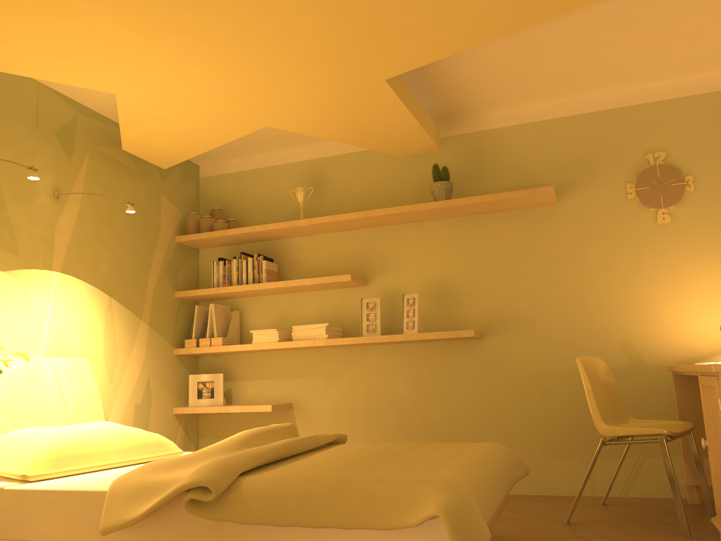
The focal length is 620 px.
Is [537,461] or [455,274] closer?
[537,461]

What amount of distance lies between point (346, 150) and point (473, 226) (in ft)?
3.56

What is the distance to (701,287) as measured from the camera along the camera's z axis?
11.6 ft

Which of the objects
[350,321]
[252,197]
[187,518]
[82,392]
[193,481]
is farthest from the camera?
[252,197]

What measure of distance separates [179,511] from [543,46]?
9.18 feet

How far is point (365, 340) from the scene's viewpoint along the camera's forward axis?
3.87 m

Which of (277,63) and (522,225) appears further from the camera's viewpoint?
(522,225)

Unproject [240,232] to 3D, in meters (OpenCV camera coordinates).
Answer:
(-0.83, -0.26, 4.29)

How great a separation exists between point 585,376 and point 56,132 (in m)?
3.13

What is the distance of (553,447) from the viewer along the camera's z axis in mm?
3692

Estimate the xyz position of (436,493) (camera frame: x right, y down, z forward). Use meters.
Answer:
(0.21, 0.61, 1.70)

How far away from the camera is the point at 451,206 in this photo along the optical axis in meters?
3.81

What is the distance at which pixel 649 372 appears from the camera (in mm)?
3576

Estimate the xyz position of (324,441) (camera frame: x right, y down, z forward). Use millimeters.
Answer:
(-160, 756, 2763)

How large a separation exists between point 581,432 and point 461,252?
1302 millimetres

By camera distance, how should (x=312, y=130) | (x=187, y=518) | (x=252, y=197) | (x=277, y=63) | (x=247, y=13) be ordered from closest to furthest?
(x=187, y=518) → (x=247, y=13) → (x=277, y=63) → (x=312, y=130) → (x=252, y=197)

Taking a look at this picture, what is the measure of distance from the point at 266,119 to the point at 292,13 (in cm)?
103

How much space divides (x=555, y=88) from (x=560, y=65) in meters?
0.29

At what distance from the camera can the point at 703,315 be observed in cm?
353

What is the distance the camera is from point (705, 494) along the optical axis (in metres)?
3.05

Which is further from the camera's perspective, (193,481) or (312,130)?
(312,130)

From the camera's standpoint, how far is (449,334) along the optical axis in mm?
3698

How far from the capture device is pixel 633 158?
3779 mm
